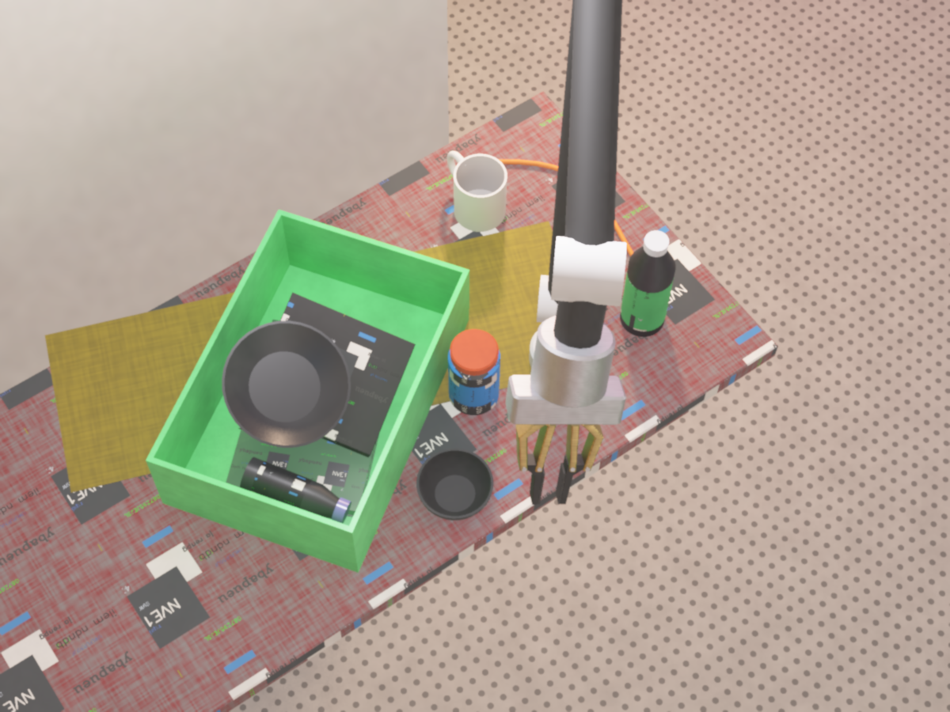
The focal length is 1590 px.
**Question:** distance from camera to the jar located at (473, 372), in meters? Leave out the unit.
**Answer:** 1.9

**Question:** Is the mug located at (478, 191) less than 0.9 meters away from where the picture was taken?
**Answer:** No.

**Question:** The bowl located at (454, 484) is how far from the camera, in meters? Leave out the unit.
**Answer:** 2.0

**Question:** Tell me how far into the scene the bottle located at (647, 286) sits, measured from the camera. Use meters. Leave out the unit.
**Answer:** 2.0

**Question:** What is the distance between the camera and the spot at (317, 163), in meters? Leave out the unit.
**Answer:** 2.5

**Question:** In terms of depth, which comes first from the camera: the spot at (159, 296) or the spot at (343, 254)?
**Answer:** spot at (343, 254)

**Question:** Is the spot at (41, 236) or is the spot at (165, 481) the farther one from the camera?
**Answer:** spot at (41, 236)

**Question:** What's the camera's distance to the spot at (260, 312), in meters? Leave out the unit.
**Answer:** 2.1

